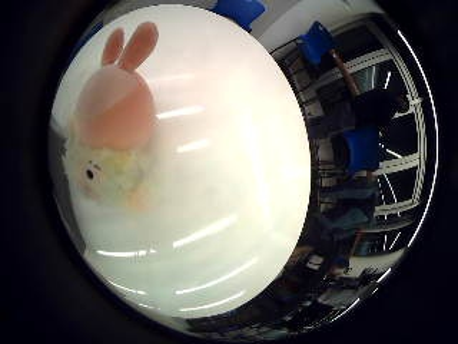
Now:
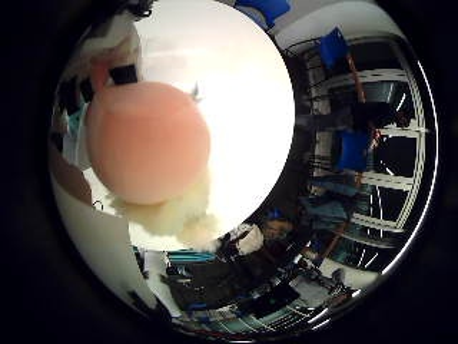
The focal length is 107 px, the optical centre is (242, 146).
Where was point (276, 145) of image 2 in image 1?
[296, 196]
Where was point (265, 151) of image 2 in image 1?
[281, 214]
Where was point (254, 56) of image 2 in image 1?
[234, 59]
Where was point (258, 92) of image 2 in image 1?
[253, 119]
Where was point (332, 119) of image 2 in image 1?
[335, 122]
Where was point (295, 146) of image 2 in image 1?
hidden
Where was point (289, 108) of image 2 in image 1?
[301, 130]
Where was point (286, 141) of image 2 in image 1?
[306, 181]
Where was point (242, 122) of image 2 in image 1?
[235, 189]
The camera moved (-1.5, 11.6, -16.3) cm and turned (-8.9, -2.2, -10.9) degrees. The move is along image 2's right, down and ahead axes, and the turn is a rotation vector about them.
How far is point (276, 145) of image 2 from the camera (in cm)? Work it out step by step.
Same point in image 1: (296, 196)
Lens distortion: too large to triangulate
Depth by eye ≈ 41.4 cm
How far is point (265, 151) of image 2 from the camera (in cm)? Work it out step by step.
Same point in image 1: (281, 214)
Lens distortion: too large to triangulate
Depth by eye ≈ 38.7 cm
